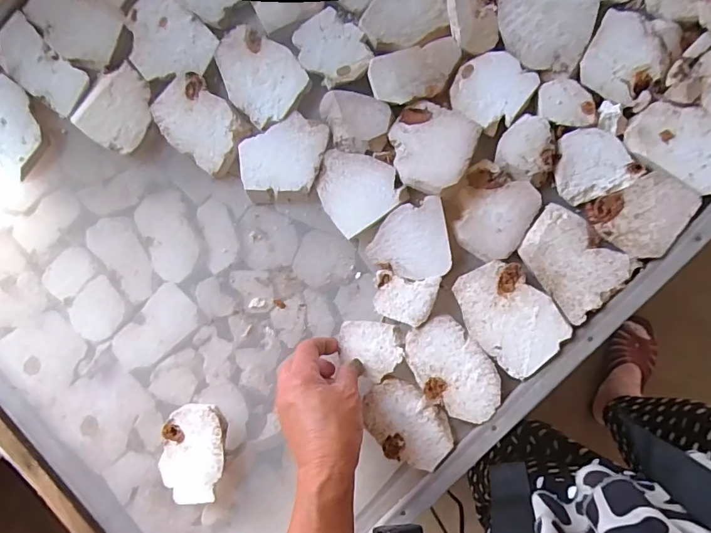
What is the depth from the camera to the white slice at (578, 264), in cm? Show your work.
Edge pixels: (528, 230), (612, 296)
Real size across the line of sight ≈ 9.1 cm
Size in pixels = √((612 − 528)² + (296 − 230)²) = 107 px
Focal length ≈ 470 px
Depth = focal length × real size ÷ size in pixels = 470 × 9.1 ÷ 107 = 40.0 cm
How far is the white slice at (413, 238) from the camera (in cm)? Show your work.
Edge pixels: (365, 250), (451, 250)
Real size across the line of sight ≈ 7.8 cm
Size in pixels = 451 − 365 = 86 px
Depth = focal length × real size ÷ size in pixels = 470 × 7.8 ÷ 86 = 42.6 cm
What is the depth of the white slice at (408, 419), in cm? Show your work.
Edge pixels: (365, 393), (444, 458)
Real size across the line of sight ≈ 9.3 cm
Size in pixels = √((444 − 365)² + (458 − 393)²) = 102 px
Depth = focal length × real size ÷ size in pixels = 470 × 9.3 ÷ 102 = 42.9 cm
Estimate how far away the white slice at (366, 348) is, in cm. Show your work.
Edge pixels: (339, 351), (403, 351)
Real size across the line of sight ≈ 5.9 cm
Size in pixels = 403 − 339 = 64 px
Depth = focal length × real size ÷ size in pixels = 470 × 5.9 ÷ 64 = 43.3 cm
